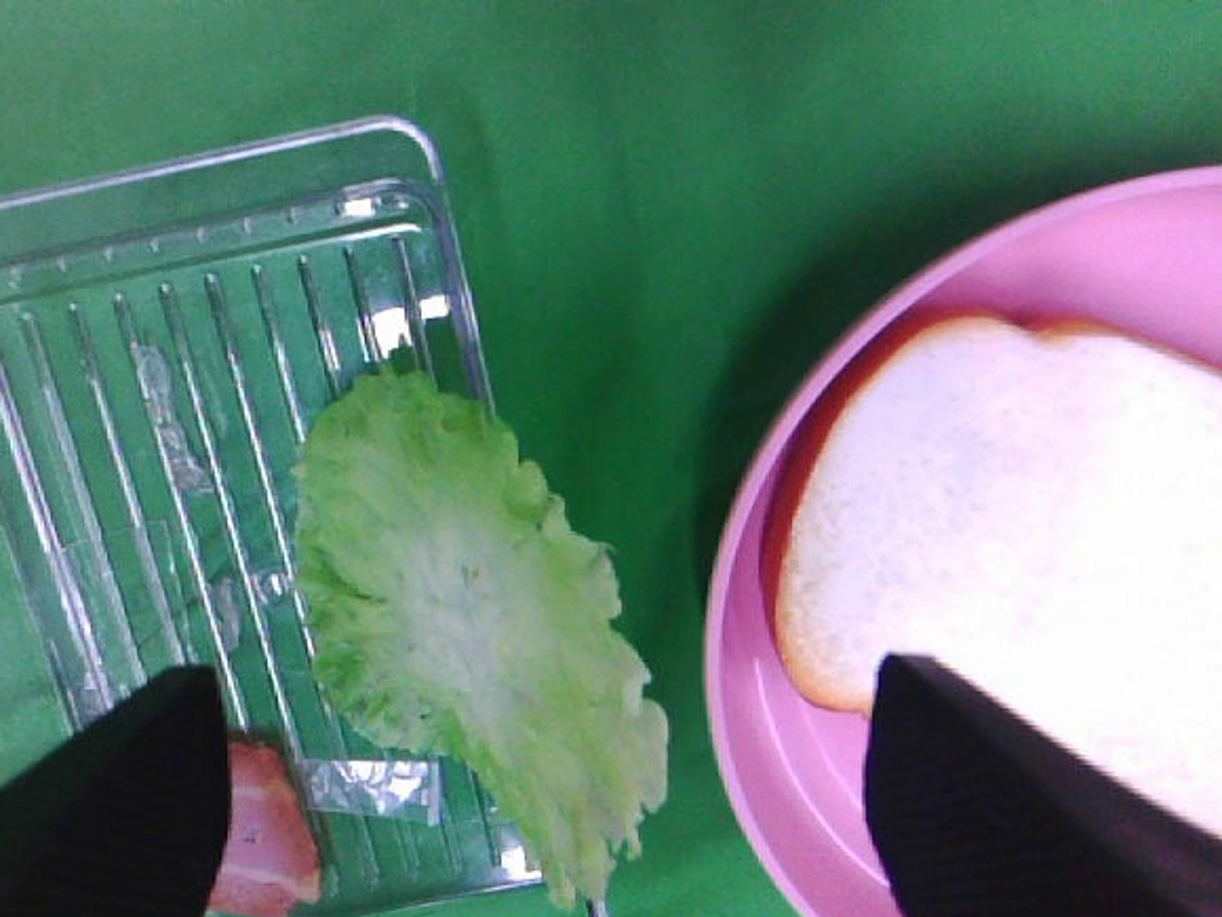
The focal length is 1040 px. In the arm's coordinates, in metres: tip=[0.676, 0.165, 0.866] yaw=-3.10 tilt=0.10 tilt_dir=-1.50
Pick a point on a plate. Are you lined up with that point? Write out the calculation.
Plate: pixel (1126, 254)
Spot straight below the gripper: (538, 547)
Gap right in the image ≈ 0.123 m
Gap up in the image ≈ 0.049 m
Image right, in the arm's axes = (cos(yaw), sin(yaw)) = (cos(-3.10), sin(-3.10)) = (-0.999, -0.042)
Image up, in the arm's axes = (-sin(yaw), cos(yaw)) = (0.042, -0.999)
Move = gap right × image right + gap up × image up = 0.123 × (-0.999, -0.042) + 0.049 × (0.042, -0.999) = (-0.121, -0.054) m
New position = tip + move = (0.676, 0.165) + (-0.121, -0.054) = (0.555, 0.111) m
Distance to move = √((-0.121)² + (-0.054)²) = 0.133 m
Lined up (within 0.02 m)? 0.133 ≥ 0.02, so no
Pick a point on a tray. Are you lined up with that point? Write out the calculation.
Tray: pixel (110, 357)
Spot straight below the gripper: (538, 547)
Gap right in the image ≈ -0.100 m
Gap up in the image ≈ 0.019 m
Image right, in the arm's axes = (cos(yaw), sin(yaw)) = (cos(-3.10), sin(-3.10)) = (-0.999, -0.042)
Image up, in the arm's axes = (-sin(yaw), cos(yaw)) = (0.042, -0.999)
Move = gap right × image right + gap up × image up = -0.100 × (-0.999, -0.042) + 0.019 × (0.042, -0.999) = (0.101, -0.015) m
New position = tip + move = (0.676, 0.165) + (0.101, -0.015) = (0.777, 0.150) m
Distance to move = √(0.101² + (-0.015)²) = 0.102 m
Lined up (within 0.02 m)? 0.102 ≥ 0.02, so no
